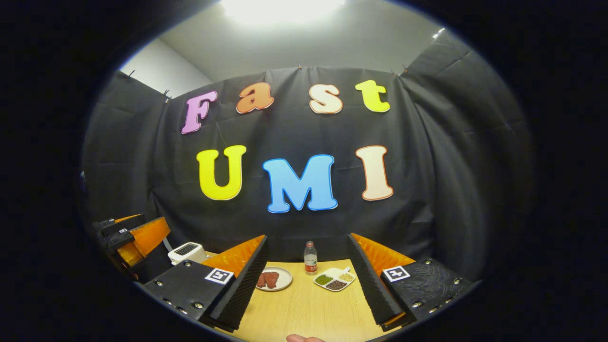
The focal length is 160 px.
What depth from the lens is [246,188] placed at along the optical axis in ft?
2.422

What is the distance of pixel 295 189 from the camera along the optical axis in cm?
73.5

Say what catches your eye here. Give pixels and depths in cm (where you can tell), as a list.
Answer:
- wooden table (304, 308)
- white toaster (186, 251)
- bottle (310, 258): 59.1 cm

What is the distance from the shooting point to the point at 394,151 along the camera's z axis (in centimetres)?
70.6

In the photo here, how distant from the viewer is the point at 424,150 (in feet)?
2.152

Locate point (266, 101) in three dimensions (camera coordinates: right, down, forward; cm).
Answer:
(-21.4, -46.7, 74.5)

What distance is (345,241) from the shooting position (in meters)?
0.709

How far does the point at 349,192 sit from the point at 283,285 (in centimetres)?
60.0

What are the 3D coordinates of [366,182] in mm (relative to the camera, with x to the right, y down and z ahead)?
(307, 42, 713)

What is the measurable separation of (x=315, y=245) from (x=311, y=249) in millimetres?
126

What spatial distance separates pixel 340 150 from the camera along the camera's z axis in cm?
73.0

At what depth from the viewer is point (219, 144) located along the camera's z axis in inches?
28.69

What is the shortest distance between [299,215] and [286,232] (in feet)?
0.417

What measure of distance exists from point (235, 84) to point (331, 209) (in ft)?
3.411

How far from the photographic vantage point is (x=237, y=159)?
0.732 metres
